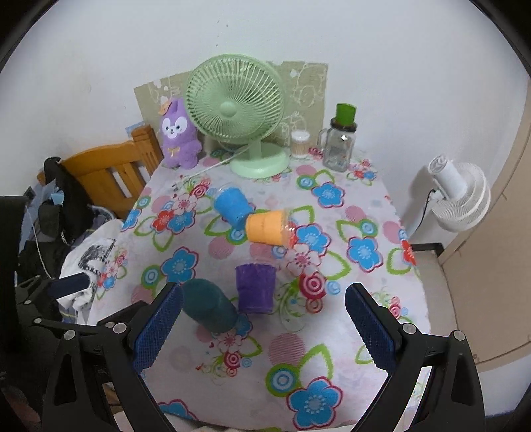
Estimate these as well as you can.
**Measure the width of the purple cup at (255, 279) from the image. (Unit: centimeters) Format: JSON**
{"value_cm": 5.7}

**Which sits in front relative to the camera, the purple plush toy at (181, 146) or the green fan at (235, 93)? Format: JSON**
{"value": "green fan"}

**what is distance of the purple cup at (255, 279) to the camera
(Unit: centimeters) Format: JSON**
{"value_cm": 29.4}

